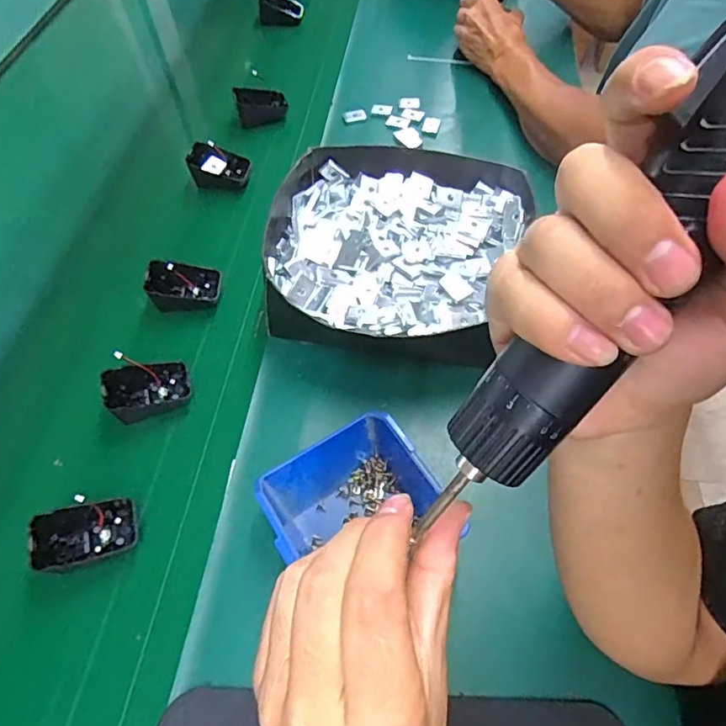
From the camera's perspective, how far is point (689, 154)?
14.2 cm

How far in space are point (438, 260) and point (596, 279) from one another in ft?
1.178

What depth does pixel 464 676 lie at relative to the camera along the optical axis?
368mm

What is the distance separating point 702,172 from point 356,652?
16.8cm

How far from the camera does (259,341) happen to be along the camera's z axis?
54.7 centimetres

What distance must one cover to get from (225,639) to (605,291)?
36.5 cm

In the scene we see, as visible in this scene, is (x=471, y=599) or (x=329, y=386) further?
(x=329, y=386)

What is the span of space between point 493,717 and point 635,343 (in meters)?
0.317

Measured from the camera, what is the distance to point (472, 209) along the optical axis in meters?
0.543

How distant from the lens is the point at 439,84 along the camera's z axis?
2.473 ft

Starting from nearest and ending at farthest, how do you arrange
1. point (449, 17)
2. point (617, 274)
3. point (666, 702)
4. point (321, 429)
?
1. point (617, 274)
2. point (666, 702)
3. point (321, 429)
4. point (449, 17)

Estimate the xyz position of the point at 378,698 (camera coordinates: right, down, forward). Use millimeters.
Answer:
(5, 98, 159)

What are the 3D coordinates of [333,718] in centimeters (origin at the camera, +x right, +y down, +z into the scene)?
(-0.9, 10.6, 16.4)

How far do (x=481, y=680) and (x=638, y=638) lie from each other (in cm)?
12.4

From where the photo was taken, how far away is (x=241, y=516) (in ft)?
1.425

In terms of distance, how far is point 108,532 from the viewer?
1.413 feet

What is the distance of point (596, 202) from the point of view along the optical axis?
0.145m

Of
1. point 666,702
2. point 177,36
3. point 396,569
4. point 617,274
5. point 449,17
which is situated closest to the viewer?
point 617,274

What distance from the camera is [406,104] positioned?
723 millimetres

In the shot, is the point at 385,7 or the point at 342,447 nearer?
the point at 342,447

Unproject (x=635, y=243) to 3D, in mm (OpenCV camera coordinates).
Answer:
(73, -32, 139)

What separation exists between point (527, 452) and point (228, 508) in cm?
31.8

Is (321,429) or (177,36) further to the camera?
(177,36)
